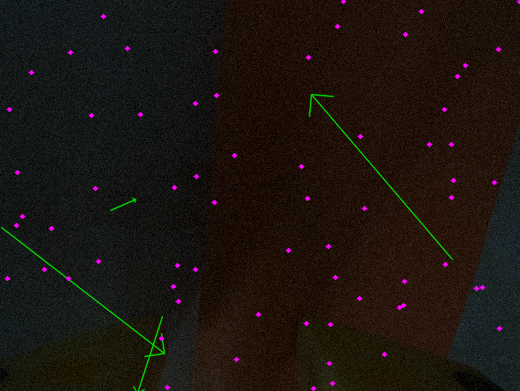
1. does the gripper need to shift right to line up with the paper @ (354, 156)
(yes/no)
Yes.
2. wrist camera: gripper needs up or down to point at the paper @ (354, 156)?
Up.
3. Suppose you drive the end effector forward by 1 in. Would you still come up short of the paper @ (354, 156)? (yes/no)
No.
